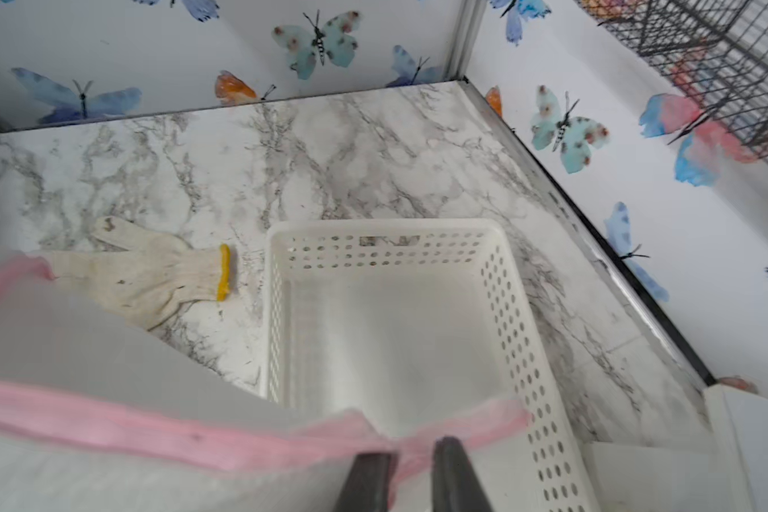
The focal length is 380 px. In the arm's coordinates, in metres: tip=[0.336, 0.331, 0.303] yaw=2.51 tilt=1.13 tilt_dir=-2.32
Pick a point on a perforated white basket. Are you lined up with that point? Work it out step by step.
Perforated white basket: pixel (400, 326)
Where the gripper would land, going straight down: (404, 465)
Gap right in the picture ≈ 0.063 m
Gap up in the picture ≈ 0.173 m
Picture right, in the arm's axes = (cos(yaw), sin(yaw)) = (cos(2.51), sin(2.51)) = (-0.807, 0.590)
Picture up, in the arm's axes = (-sin(yaw), cos(yaw)) = (-0.590, -0.807)
Move = gap right × picture right + gap up × picture up = 0.063 × (-0.807, 0.590) + 0.173 × (-0.590, -0.807) = (-0.153, -0.102) m
New position = tip + move = (0.336, 0.331) + (-0.153, -0.102) = (0.183, 0.229) m
Length of the move = √((-0.153)² + (-0.102)²) = 0.184 m
Lined up (within 0.02 m)? 0.184 ≥ 0.02, so no
